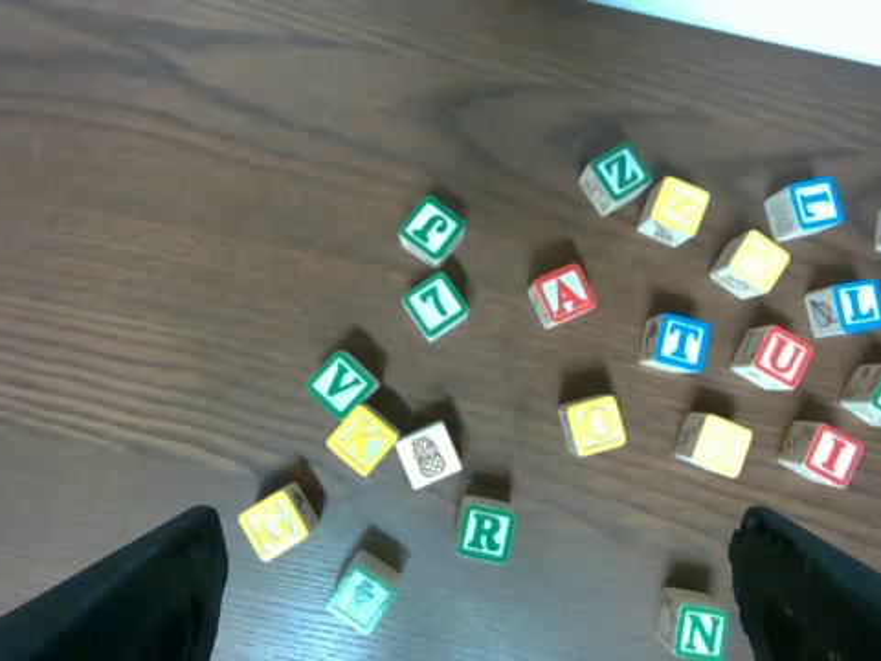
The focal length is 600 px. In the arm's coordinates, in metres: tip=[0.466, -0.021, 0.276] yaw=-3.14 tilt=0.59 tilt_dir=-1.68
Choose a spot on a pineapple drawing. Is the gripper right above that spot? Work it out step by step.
Pineapple drawing: pixel (430, 461)
Spot straight below the gripper: (437, 447)
Error right in the image ≈ -0.004 m
Error up in the image ≈ -0.008 m
Image right, in the arm's axes = (cos(yaw), sin(yaw)) = (cos(-3.14), sin(-3.14)) = (-1.000, -0.002)
Image up, in the arm's axes = (-sin(yaw), cos(yaw)) = (0.002, -1.000)
Move = error right * image right + error up * image up = -0.004 * (-1.000, -0.002) + (-0.008) * (0.002, -1.000) = (0.004, 0.008) m
Target = tip + move = (0.466, -0.021) + (0.004, 0.008) = (0.470, -0.013) m
Distance to move = sqrt(0.004^2 + 0.008^2) = 0.009 m
Lined up (within 0.02 m)? 0.009 < 0.02, so yes
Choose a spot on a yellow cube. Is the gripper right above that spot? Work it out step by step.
Yellow cube: pixel (362, 441)
Spot straight below the gripper: (437, 447)
Error right in the image ≈ -0.043 m
Error up in the image ≈ 0.003 m
Image right, in the arm's axes = (cos(yaw), sin(yaw)) = (cos(-3.14), sin(-3.14)) = (-1.000, -0.002)
Image up, in the arm's axes = (-sin(yaw), cos(yaw)) = (0.002, -1.000)
Move = error right * image right + error up * image up = -0.043 * (-1.000, -0.002) + 0.003 * (0.002, -1.000) = (0.043, -0.003) m
Target = tip + move = (0.466, -0.021) + (0.043, -0.003) = (0.509, -0.024) m
Distance to move = sqrt(0.043^2 + (-0.003)^2) = 0.043 m
Lined up (within 0.02 m)? 0.043 >= 0.02, so no
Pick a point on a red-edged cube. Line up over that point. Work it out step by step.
Red-edged cube: pixel (562, 292)
Spot straight below the gripper: (437, 447)
Error right in the image ≈ 0.073 m
Error up in the image ≈ 0.092 m
Image right, in the arm's axes = (cos(yaw), sin(yaw)) = (cos(-3.14), sin(-3.14)) = (-1.000, -0.002)
Image up, in the arm's axes = (-sin(yaw), cos(yaw)) = (0.002, -1.000)
Move = error right * image right + error up * image up = 0.073 * (-1.000, -0.002) + 0.092 * (0.002, -1.000) = (-0.073, -0.092) m
Target = tip + move = (0.466, -0.021) + (-0.073, -0.092) = (0.393, -0.113) m
Distance to move = sqrt((-0.073)^2 + (-0.092)^2) = 0.117 m
Lined up to begin with (within 0.02 m)? 0.117 >= 0.02, so no
